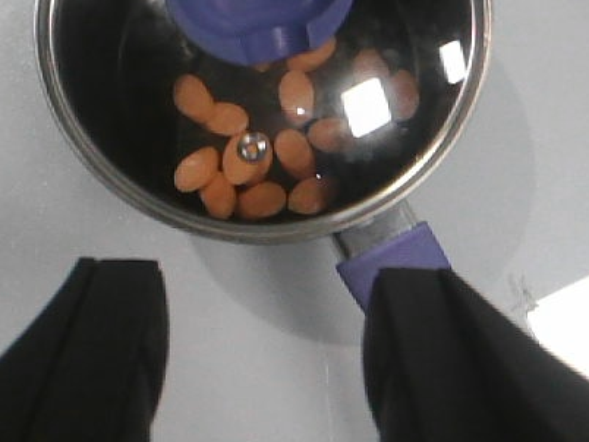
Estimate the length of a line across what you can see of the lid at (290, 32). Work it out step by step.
Physical size ≈ 17.1 cm
Opposite edges: (37, 32), (487, 32)
Size in the image = 487 − 37 = 450 px
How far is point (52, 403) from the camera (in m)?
0.083
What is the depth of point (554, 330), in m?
0.339
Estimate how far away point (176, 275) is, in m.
0.349
